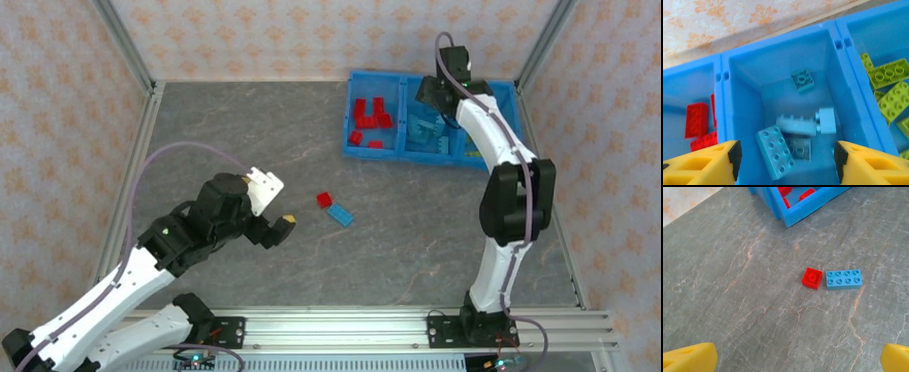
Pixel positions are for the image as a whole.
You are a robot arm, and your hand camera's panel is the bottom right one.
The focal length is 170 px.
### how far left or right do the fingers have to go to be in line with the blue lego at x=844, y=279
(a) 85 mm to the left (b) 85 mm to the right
(b)

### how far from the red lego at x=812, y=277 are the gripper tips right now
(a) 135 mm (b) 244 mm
(b)

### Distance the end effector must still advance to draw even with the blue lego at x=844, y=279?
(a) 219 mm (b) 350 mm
(a)

